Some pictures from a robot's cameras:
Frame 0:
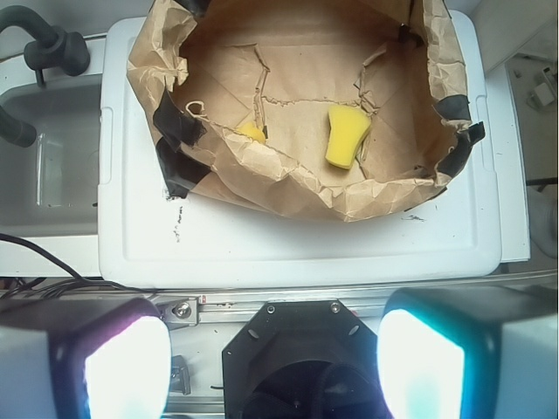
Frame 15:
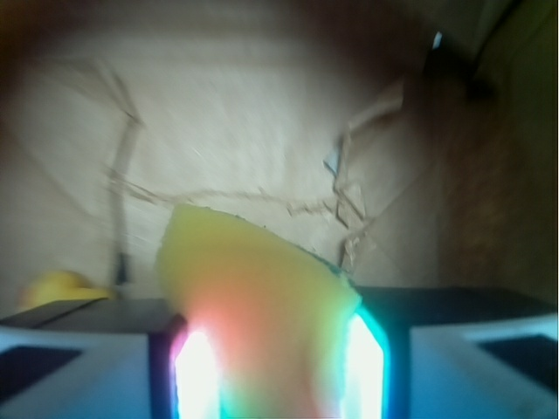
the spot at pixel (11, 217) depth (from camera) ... 13 cm.
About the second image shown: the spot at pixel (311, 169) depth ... 14 cm.
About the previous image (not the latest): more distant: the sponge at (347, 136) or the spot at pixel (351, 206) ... The sponge at (347, 136).
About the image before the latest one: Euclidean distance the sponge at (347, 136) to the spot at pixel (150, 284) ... 24 cm.
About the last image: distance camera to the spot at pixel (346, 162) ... 14 cm.
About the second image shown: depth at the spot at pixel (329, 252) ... 14 cm.
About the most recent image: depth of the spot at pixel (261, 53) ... 14 cm.
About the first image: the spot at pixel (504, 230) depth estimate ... 29 cm.
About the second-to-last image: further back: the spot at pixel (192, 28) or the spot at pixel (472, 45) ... The spot at pixel (472, 45).
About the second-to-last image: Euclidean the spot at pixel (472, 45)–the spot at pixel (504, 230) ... 21 cm.
